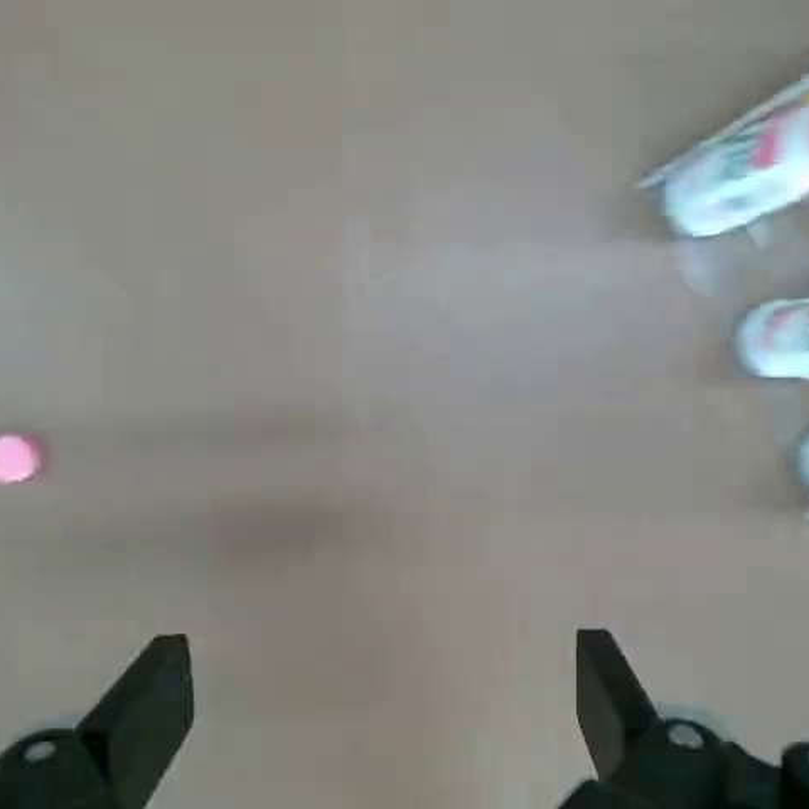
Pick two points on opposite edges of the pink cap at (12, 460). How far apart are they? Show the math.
True size ≈ 4.2 cm
Endpoints: (12, 433), (12, 482)
Apparent size = 482 - 433 = 49 px
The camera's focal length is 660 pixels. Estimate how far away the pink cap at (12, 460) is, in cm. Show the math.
Depth = focal length × true size / apparent size = 660 × 4.2 / 49 = 56.6 cm
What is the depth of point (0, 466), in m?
0.545
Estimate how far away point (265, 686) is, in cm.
58.5
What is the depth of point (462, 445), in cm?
57.1
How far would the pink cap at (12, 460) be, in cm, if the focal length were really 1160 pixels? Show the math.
Depth = focal length × true size / apparent size = 1160 × 4.2 / 49 = 99.4 cm
